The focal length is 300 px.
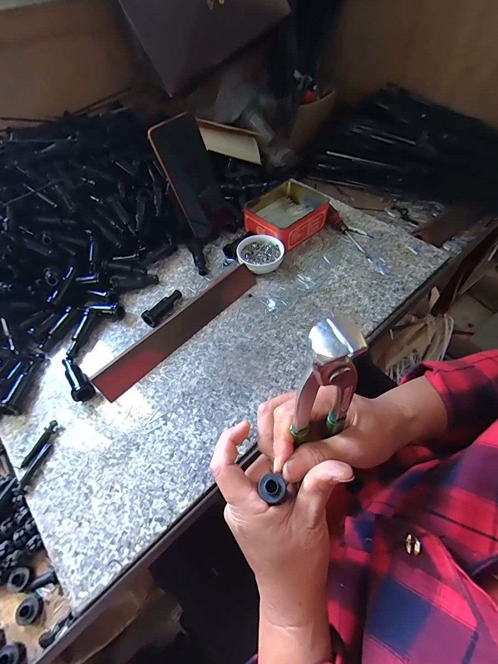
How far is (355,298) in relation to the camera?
44.3 cm

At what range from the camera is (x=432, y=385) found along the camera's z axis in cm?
29.0

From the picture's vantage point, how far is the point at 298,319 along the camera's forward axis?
0.424 m

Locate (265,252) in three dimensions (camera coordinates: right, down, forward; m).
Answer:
(0.026, -0.127, 0.485)

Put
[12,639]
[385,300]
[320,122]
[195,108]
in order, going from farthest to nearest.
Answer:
[320,122], [195,108], [385,300], [12,639]

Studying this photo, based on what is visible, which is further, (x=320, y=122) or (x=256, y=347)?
(x=320, y=122)

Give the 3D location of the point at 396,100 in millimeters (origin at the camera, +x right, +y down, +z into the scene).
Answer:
(316, -496, 647)

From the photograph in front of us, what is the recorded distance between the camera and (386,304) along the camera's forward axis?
43.4cm

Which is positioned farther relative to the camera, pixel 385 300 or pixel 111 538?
pixel 385 300

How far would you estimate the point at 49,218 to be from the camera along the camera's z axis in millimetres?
475

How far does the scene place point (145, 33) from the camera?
0.493m

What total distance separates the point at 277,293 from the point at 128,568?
0.359 meters

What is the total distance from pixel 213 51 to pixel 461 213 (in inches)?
21.16

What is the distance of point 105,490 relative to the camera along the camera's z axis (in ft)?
0.998

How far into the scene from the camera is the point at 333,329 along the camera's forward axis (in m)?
0.132

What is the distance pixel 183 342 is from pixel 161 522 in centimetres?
20.9

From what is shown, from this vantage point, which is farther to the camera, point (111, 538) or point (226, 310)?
point (226, 310)

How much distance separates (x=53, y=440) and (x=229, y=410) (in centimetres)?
19.6

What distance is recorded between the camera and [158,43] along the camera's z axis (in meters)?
0.501

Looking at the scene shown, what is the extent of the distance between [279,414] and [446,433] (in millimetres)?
173

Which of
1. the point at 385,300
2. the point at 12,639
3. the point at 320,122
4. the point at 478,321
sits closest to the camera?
the point at 12,639

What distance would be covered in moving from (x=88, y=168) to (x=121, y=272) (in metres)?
0.176

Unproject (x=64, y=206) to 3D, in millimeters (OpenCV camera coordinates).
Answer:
(-290, -198, 476)
